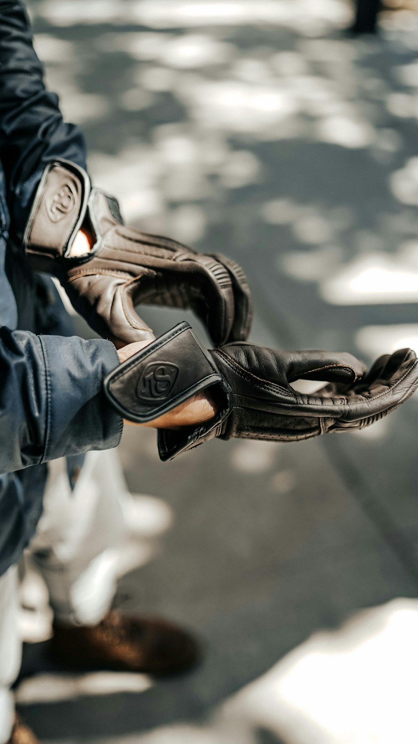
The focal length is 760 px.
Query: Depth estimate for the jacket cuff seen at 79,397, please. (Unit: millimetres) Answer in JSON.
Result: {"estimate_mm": 609}
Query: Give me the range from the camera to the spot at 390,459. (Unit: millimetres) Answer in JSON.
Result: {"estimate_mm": 1256}
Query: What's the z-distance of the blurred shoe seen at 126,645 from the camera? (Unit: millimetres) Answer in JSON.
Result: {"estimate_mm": 1094}
